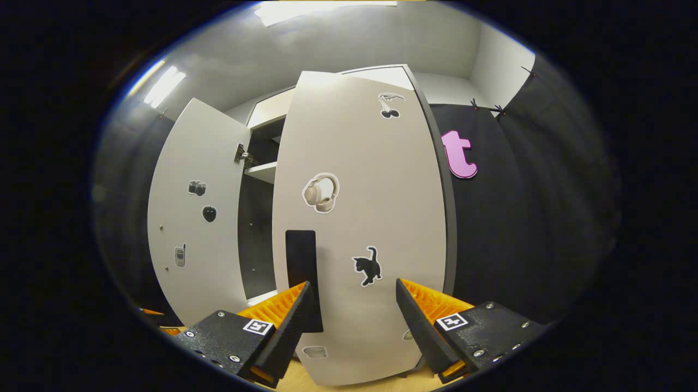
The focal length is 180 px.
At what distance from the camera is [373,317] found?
0.775 ft

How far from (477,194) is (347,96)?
0.724 metres

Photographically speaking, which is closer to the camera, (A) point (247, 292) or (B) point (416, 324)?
(B) point (416, 324)

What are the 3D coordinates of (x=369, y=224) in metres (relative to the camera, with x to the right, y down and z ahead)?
(0.031, 0.042, 0.265)

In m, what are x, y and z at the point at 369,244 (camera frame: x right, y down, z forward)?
(0.031, 0.077, 0.260)

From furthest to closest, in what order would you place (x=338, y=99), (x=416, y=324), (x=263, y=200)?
(x=263, y=200)
(x=338, y=99)
(x=416, y=324)

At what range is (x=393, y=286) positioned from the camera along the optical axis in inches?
9.63

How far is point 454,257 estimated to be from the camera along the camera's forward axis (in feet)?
0.765

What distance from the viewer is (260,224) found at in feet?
1.781

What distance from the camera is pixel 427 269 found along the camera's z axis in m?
0.243

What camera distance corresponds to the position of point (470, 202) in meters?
0.656

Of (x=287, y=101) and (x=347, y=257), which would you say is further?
(x=287, y=101)

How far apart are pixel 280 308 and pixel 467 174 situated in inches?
34.34

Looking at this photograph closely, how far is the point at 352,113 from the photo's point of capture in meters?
0.299

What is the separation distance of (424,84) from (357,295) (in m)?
2.174

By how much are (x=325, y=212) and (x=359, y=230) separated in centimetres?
6.1

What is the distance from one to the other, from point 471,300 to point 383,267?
71.5 centimetres

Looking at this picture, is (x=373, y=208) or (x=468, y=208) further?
(x=468, y=208)

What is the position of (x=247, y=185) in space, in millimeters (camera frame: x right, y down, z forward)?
(-331, -55, 494)

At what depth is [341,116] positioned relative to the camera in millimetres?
297

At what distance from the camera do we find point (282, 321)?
8.0 centimetres

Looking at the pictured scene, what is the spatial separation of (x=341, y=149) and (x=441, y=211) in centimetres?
20.7

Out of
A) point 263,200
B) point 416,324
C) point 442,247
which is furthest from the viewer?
point 263,200
